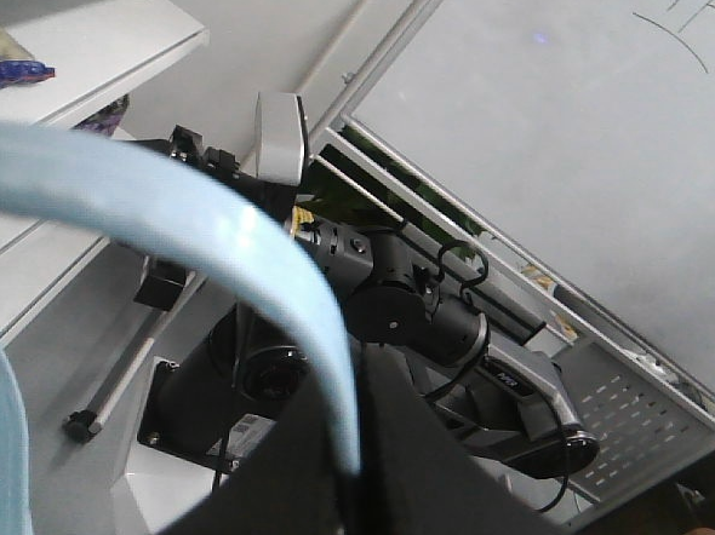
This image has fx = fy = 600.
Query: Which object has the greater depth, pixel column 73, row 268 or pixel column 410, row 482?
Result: pixel column 73, row 268
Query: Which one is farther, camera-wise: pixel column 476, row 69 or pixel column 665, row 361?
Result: pixel column 665, row 361
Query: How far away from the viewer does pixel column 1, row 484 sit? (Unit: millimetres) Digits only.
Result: 169
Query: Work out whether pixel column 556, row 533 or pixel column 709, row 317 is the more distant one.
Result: pixel column 709, row 317
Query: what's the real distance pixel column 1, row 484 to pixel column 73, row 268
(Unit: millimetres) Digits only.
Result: 1133
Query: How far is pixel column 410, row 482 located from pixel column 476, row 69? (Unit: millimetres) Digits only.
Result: 954
